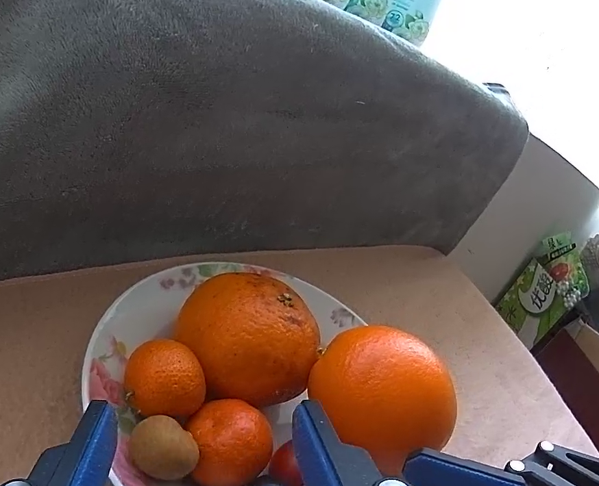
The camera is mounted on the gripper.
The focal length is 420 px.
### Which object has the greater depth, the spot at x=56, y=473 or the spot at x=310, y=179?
spot at x=310, y=179

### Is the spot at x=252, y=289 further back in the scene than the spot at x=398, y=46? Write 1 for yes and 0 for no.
0

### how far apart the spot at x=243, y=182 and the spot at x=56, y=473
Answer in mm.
196

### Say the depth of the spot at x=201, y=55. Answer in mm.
175

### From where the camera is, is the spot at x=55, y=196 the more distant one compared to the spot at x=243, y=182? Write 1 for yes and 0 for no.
0

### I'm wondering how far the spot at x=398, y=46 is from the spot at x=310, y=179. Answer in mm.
111

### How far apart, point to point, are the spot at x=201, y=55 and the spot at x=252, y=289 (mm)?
112

